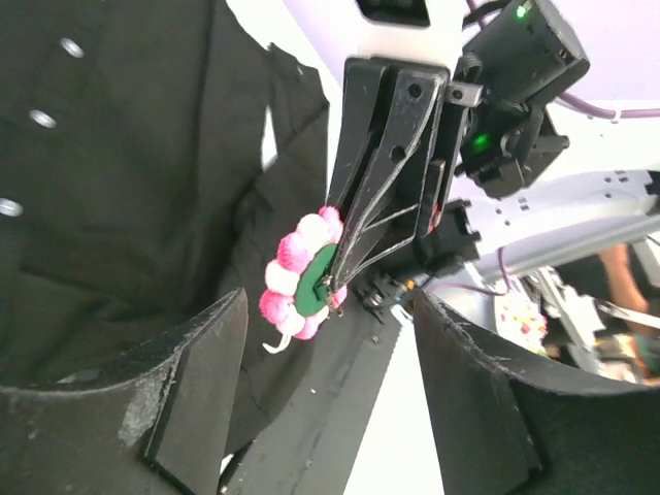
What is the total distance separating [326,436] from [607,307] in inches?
51.64

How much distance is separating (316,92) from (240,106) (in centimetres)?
19.0

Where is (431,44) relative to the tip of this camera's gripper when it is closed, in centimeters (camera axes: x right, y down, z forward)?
(5.3, -12.4, 5.7)

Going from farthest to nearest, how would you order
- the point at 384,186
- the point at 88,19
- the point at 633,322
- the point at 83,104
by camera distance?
1. the point at 633,322
2. the point at 88,19
3. the point at 83,104
4. the point at 384,186

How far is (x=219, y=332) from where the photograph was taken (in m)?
0.114

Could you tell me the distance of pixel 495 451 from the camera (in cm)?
7.4

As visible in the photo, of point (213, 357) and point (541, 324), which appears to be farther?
point (541, 324)

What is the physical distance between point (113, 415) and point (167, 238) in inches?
12.35

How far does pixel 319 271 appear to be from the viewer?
20.7 cm

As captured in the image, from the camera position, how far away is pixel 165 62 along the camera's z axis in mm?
424

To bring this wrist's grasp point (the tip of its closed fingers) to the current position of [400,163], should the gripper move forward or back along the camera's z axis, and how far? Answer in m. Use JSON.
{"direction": "forward", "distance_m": 0.063}

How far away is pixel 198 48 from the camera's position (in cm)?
46.8

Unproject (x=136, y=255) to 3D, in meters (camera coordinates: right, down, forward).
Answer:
(-0.161, 0.004, 0.328)

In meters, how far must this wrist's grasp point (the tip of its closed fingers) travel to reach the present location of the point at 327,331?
0.331

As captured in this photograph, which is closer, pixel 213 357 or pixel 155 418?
pixel 155 418

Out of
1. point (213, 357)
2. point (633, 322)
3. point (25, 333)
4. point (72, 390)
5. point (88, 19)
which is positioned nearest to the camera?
point (72, 390)

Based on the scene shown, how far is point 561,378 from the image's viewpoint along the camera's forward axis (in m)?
0.070

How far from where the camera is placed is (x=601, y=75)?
59.3 centimetres

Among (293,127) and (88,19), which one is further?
(293,127)

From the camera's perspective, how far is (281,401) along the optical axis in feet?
1.251

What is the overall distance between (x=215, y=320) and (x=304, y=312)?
0.319 feet

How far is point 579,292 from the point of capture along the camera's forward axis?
1390 millimetres

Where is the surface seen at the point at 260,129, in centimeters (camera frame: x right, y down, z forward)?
(-9.2, -15.2, 50.4)

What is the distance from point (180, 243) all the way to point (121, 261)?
54 mm

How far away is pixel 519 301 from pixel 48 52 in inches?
37.79

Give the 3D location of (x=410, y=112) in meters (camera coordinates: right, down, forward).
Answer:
(0.040, -0.071, 0.207)

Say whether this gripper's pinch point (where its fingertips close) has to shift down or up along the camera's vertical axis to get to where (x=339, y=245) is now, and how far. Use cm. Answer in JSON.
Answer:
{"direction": "up", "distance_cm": 2.0}
